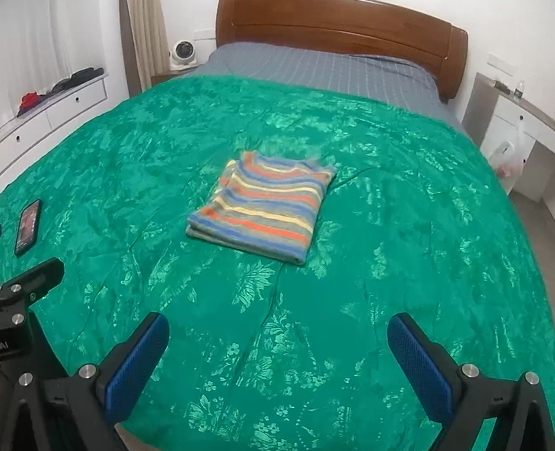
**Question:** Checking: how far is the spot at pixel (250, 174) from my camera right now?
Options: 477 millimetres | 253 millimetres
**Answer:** 477 millimetres

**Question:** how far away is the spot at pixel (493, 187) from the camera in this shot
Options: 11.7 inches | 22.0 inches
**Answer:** 22.0 inches

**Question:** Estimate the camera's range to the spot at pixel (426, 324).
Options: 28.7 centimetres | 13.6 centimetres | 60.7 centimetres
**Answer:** 28.7 centimetres

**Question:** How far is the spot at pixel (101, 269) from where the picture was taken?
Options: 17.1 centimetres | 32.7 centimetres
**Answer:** 32.7 centimetres

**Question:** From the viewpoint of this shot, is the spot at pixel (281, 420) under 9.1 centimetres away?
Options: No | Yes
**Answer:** No

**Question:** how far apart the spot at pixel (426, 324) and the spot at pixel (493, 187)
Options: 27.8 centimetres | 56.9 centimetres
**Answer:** 56.9 centimetres

